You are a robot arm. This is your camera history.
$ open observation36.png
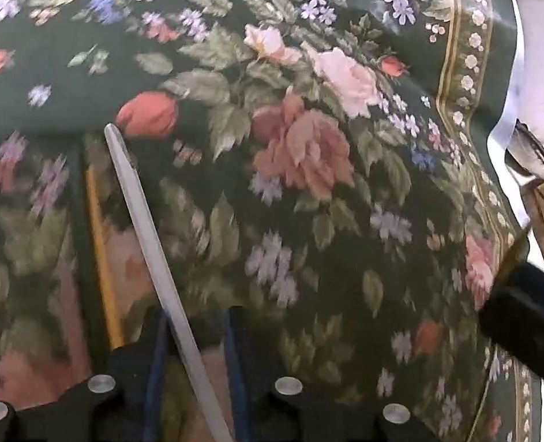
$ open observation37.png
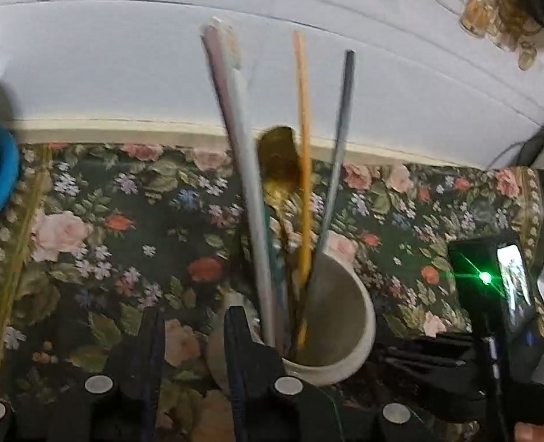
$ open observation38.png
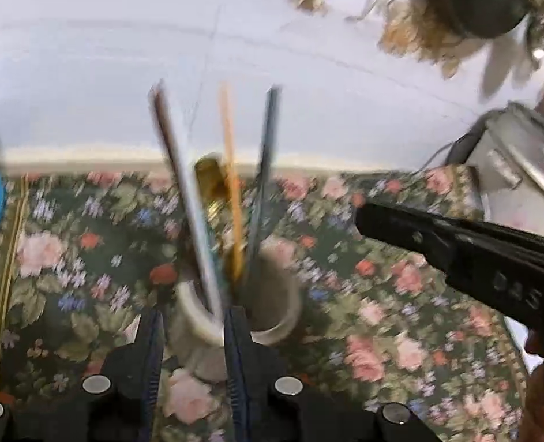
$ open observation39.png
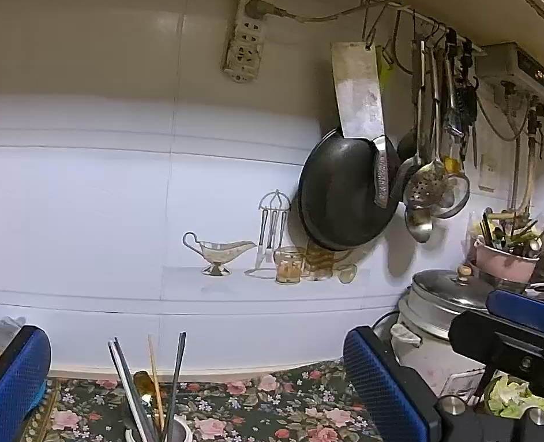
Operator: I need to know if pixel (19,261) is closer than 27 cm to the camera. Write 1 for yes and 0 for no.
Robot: 0
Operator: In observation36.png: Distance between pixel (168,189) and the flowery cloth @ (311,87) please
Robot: 10.8 cm
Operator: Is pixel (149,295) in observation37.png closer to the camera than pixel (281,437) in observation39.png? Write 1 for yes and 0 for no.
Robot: 1
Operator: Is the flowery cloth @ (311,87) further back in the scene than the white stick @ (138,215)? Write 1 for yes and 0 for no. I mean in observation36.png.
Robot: 1
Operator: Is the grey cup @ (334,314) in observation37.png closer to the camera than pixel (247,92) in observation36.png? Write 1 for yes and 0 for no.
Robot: 0
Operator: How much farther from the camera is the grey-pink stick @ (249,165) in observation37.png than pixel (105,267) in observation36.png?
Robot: 3.4 cm
